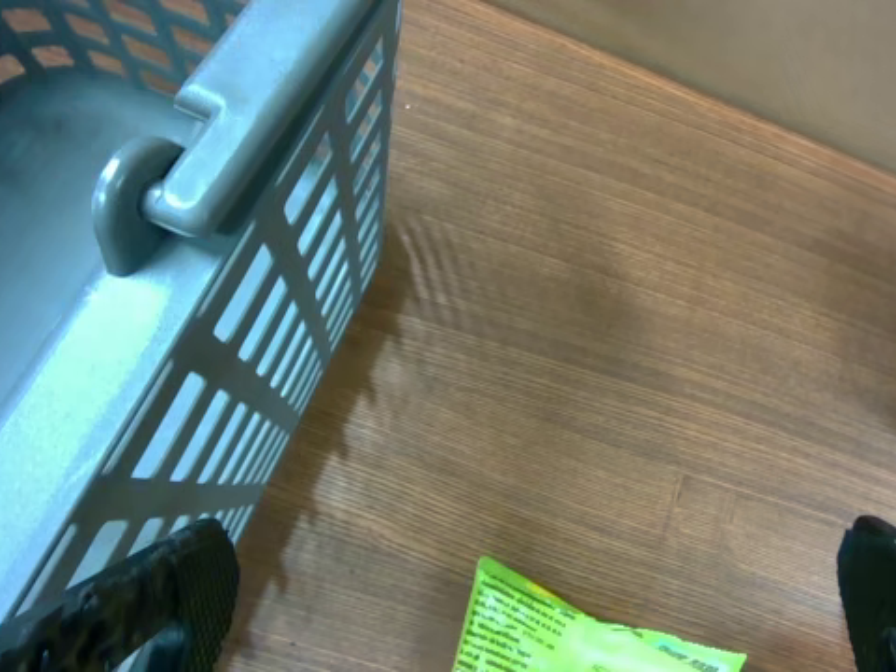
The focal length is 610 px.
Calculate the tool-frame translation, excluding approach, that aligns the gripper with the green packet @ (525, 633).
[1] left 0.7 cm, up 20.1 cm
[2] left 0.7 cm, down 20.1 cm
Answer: 2
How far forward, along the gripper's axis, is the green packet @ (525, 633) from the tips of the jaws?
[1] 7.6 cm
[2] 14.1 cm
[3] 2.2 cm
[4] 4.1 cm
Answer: 2
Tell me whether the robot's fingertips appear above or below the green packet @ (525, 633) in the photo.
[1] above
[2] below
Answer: 1
